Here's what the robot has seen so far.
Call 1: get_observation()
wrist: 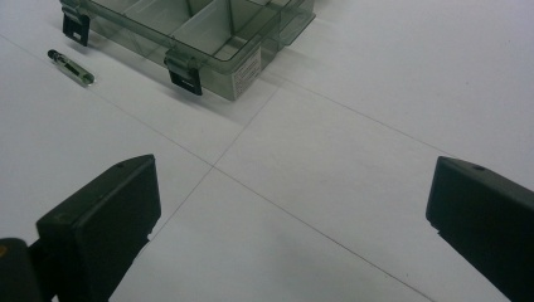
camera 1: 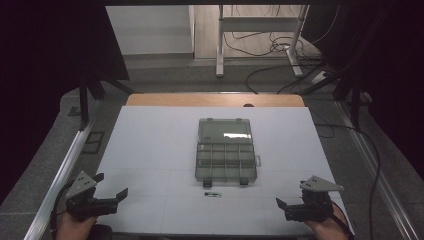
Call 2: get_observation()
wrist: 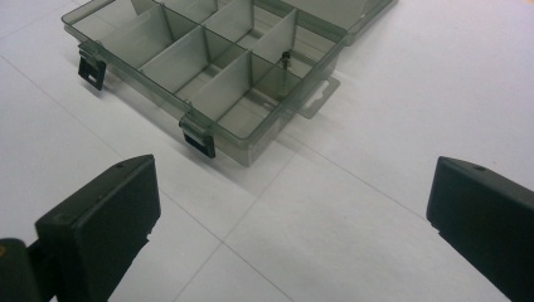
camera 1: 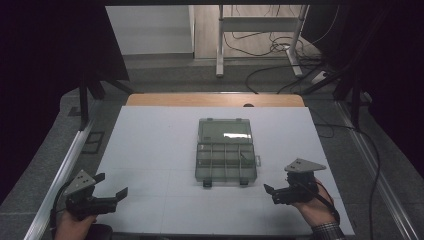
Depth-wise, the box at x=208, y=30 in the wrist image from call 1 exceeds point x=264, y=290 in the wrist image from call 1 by 2.6 inches.
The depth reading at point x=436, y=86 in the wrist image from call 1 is 8.5 inches.
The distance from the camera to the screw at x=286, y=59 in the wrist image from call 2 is 9.5 inches.
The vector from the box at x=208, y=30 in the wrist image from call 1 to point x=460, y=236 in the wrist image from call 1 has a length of 8.1 inches.
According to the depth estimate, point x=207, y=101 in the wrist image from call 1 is 8.3 inches from the camera.
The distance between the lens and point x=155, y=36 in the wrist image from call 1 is 7.5 inches.
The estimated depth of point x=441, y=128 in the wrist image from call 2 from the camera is 8.6 inches.
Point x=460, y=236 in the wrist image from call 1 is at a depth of 3.1 inches.
